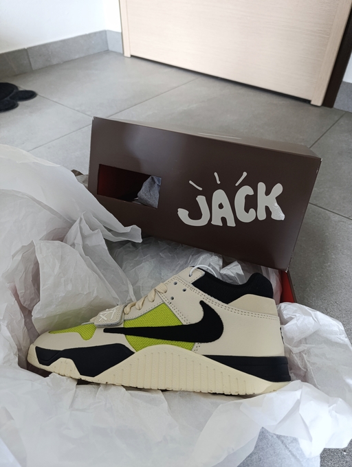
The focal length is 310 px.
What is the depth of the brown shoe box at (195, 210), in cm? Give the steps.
Edges: (88, 182), (302, 223)
Actual size ≈ 38.7 cm
Size in pixels = √((302 - 88)² + (223 - 182)²) = 218 px
Depth = focal length · actual size / size in pixels = 310 · 38.7 / 218 = 55.0 cm
